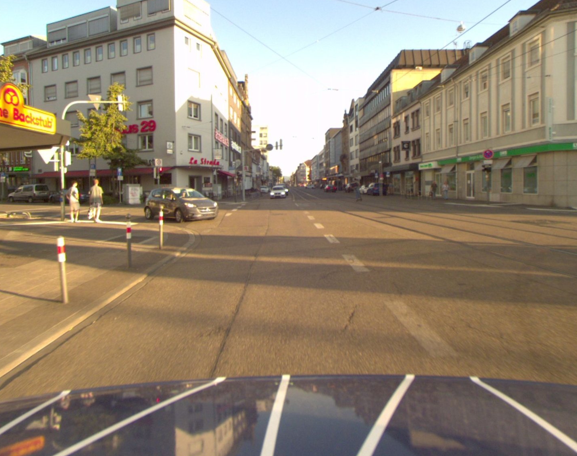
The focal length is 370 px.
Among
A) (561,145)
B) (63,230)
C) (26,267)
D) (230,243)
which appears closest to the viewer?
(26,267)

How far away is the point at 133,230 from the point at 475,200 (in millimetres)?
25798

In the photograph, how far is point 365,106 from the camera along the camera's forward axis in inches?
2755

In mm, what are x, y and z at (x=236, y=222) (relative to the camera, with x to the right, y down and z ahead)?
(-2221, -290, 15540)

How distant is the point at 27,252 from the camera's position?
27.7 feet

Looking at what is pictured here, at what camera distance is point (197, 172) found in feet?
114

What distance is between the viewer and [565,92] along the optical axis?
20340 mm

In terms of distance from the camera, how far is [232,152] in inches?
1991

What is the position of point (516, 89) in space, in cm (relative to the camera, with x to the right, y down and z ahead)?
(1533, -940, 2393)

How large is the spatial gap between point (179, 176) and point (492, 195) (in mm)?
25753

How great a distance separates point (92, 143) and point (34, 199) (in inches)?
405

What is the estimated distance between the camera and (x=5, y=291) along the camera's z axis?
5.72 meters

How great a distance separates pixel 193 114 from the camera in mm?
34023

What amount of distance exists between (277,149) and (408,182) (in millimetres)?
20297

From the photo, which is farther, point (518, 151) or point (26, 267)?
point (518, 151)

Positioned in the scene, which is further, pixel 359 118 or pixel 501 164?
pixel 359 118

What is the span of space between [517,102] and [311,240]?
2194 cm

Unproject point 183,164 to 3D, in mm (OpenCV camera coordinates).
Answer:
(-9593, -5822, 32813)

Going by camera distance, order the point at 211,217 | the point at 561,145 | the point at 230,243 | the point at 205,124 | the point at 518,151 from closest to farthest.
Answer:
the point at 230,243
the point at 211,217
the point at 561,145
the point at 518,151
the point at 205,124

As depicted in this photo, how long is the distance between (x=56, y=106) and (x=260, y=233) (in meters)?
38.3

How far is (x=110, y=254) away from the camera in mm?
8555

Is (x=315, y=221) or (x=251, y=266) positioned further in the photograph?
(x=315, y=221)

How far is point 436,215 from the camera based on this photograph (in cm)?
1655
